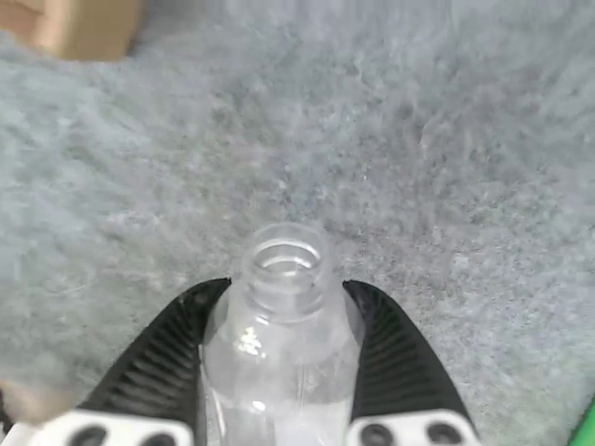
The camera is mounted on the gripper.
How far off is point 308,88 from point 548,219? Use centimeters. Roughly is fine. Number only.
12
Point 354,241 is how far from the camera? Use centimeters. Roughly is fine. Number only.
19
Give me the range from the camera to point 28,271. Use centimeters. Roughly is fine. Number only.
18
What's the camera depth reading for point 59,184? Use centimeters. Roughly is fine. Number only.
17
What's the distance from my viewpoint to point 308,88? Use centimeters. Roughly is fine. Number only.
16
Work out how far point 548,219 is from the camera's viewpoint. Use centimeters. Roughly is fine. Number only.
19
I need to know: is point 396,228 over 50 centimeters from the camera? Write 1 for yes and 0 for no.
0
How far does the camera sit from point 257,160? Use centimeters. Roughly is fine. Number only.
17
